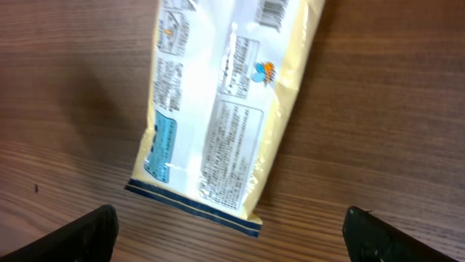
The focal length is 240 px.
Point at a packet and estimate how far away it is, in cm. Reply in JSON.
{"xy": [233, 44], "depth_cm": 16.3}
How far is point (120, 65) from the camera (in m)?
0.23
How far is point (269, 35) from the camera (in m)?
0.15
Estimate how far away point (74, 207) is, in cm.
31.0
